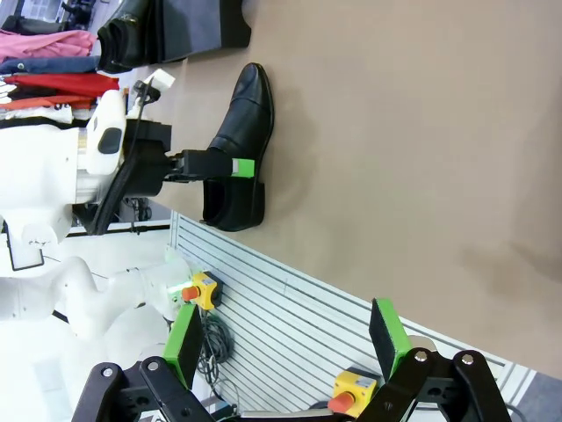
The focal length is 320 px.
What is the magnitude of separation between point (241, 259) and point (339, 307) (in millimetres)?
293

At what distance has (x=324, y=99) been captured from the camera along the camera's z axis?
42.8 centimetres

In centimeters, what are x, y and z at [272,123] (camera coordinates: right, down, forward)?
(-1.6, -14.7, 49.3)

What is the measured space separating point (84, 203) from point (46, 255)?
838mm

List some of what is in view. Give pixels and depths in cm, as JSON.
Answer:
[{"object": "stand", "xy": [198, 26], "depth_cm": 50.5}]

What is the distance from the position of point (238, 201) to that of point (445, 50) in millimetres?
349

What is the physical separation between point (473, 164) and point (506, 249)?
0.325ft

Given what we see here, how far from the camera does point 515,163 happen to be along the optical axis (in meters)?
0.27

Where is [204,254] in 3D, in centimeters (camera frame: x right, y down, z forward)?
(-22.9, 11.2, 90.3)

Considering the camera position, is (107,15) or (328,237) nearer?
(328,237)

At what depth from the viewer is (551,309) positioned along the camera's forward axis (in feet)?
0.81

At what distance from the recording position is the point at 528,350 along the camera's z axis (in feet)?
0.86

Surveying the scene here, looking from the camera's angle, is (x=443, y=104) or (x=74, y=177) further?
(x=443, y=104)

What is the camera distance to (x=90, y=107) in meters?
1.69

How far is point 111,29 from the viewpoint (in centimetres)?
57.8

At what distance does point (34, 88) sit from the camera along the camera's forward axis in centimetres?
132.4

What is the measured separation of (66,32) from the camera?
138.6 centimetres

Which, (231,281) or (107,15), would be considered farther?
(107,15)
